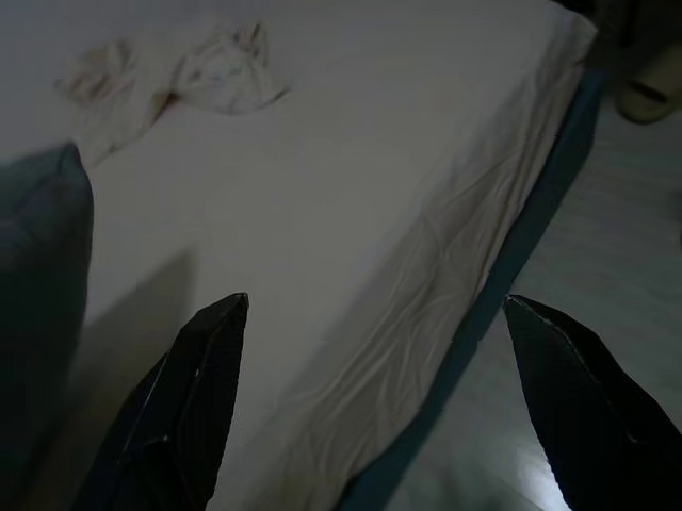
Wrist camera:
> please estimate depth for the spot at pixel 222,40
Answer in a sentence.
Seen from the camera, the spot at pixel 222,40 lies at a depth of 886 mm.
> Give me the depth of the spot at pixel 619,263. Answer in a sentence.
The camera sees the spot at pixel 619,263 at a depth of 826 mm.
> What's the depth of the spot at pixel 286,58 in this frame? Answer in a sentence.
The spot at pixel 286,58 is at a depth of 823 mm.
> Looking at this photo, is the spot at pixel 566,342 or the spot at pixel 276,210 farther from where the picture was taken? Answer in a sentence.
Looking at the spot at pixel 566,342 and the spot at pixel 276,210, the one further back is the spot at pixel 276,210.
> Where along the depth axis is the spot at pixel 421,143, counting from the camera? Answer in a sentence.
The depth of the spot at pixel 421,143 is 539 mm.
